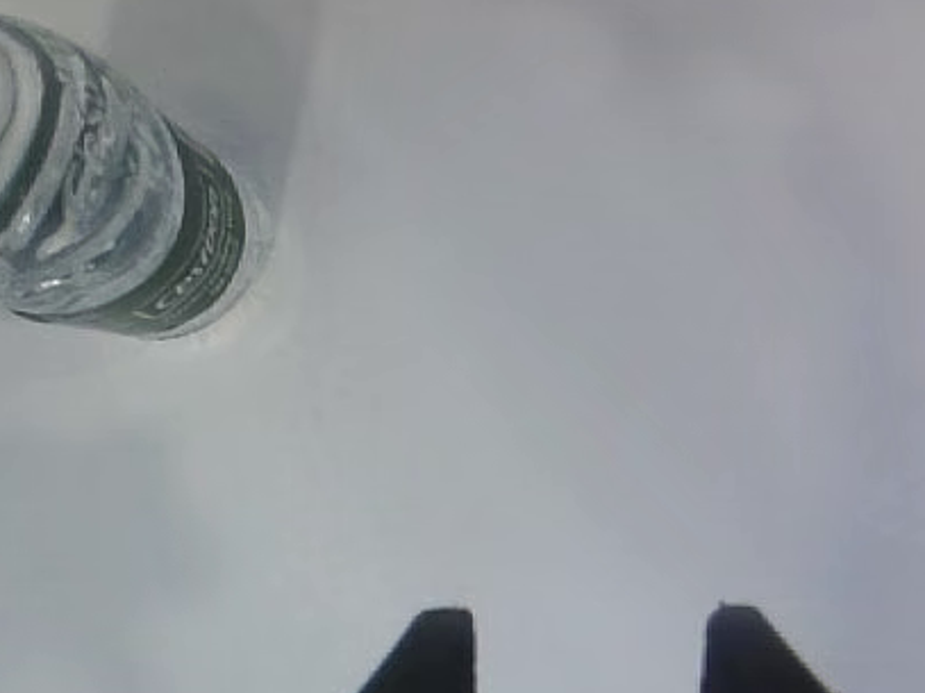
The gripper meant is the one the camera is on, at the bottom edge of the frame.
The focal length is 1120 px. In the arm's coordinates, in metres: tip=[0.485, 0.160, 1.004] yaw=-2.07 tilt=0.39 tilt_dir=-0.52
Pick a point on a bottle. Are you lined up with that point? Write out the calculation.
Bottle: pixel (3, 157)
Where the gripper would land: (570, 512)
Offset right in the picture ≈ -0.111 m
Offset up in the picture ≈ 0.078 m
Picture right, in the arm's axes = (cos(yaw), sin(yaw)) = (cos(-2.07), sin(-2.07)) = (-0.479, -0.878)
Picture up, in the arm's axes = (-sin(yaw), cos(yaw)) = (0.878, -0.479)
Move = offset right · picture right + offset up · picture up = -0.111 · (-0.479, -0.878) + 0.078 · (0.878, -0.479) = (0.122, 0.060) m
Goal = tip + move = (0.485, 0.160) + (0.122, 0.060) = (0.607, 0.220) m
Distance to move = √(0.122² + 0.060²) = 0.136 m
Lined up (within 0.02 m)? 0.136 ≥ 0.02, so no
